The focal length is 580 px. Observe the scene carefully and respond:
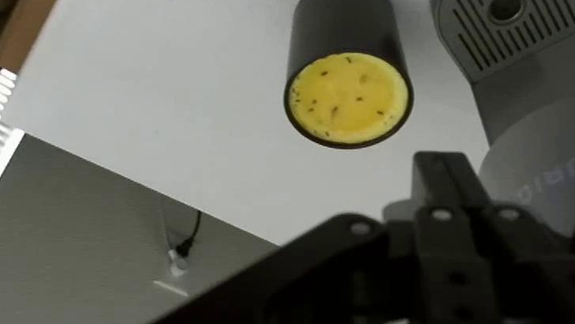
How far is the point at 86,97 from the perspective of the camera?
21.21 inches

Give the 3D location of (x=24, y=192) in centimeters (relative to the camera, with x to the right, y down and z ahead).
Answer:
(-42.5, 4.8, 99.3)

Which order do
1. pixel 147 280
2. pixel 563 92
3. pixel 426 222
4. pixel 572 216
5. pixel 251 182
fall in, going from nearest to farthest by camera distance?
pixel 426 222 → pixel 572 216 → pixel 563 92 → pixel 251 182 → pixel 147 280

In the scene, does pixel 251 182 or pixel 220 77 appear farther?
pixel 251 182

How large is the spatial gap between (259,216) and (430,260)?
1.775 feet

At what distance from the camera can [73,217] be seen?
101.8 cm

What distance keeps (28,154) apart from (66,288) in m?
0.243

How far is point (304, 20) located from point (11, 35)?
278 millimetres

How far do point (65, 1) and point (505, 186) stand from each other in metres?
0.362

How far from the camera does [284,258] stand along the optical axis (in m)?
0.112

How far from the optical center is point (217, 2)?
0.458 metres

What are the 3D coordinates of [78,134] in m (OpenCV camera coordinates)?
(-0.197, -0.027, 0.572)

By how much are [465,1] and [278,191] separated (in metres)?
0.285

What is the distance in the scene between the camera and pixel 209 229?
115.8 centimetres

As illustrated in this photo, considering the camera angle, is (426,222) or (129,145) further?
(129,145)

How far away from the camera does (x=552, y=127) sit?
337 millimetres

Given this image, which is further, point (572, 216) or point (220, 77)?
point (220, 77)

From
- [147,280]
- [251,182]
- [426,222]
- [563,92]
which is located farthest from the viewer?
[147,280]

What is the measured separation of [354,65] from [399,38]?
2.74 inches

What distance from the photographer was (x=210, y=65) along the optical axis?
50.3cm

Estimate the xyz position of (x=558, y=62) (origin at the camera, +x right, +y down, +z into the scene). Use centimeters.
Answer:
(20.5, -7.5, 41.9)

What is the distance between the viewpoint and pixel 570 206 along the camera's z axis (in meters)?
0.298

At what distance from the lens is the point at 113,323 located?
969mm
